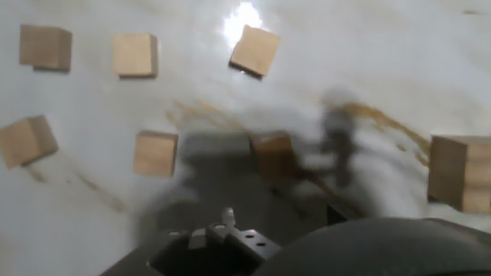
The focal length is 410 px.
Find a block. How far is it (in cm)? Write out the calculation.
Position in the image: (24, 138)
Endpoints: (16, 121), (33, 160)
Size in the image = √((33 - 16)² + (160 - 121)²) = 43 px
Actual size ≈ 3.2 cm
Distance from the camera = focal length × actual size / size in the image = 410 × 3.2 / 43 = 30.5 cm
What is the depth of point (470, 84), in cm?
33.4
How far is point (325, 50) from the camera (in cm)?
33.4
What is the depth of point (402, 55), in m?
0.333
